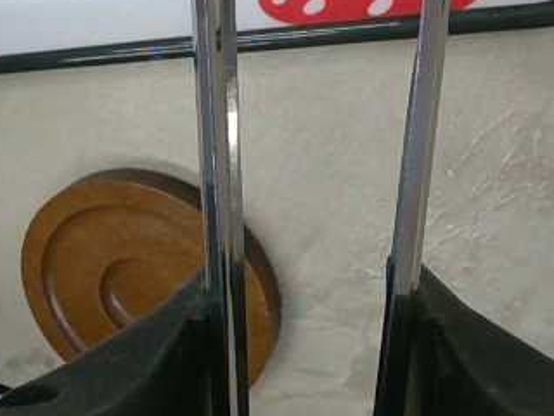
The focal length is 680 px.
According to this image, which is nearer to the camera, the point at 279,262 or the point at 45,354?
the point at 279,262

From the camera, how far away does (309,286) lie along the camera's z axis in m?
0.262

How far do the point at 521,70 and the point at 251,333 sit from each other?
5.44 inches

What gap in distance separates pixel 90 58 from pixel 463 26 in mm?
120

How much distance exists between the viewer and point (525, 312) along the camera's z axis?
0.239m

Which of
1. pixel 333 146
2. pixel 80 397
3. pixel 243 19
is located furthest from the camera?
pixel 333 146

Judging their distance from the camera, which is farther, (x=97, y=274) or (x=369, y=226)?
(x=97, y=274)

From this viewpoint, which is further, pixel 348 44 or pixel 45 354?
pixel 45 354

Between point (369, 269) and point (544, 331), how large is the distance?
0.219 feet

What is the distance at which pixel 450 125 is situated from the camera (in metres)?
0.219

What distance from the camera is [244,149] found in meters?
0.245

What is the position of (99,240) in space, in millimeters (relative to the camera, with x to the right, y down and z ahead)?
(-69, 12, 271)

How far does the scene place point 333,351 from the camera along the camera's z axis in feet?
0.892

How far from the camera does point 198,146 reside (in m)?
0.245

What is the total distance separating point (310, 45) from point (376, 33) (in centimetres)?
2.1

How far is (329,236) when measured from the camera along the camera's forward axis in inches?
9.84

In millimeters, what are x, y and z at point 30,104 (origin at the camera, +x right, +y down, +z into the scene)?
(-94, -39, 264)

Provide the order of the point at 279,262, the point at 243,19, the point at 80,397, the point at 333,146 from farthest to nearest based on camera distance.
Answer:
the point at 279,262, the point at 333,146, the point at 243,19, the point at 80,397

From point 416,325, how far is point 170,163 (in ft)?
0.555

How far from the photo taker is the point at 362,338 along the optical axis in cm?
26.5

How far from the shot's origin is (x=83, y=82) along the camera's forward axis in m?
0.253

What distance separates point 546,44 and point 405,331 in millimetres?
125

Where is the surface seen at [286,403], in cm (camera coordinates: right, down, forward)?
(0.4, 8.3, 29.1)
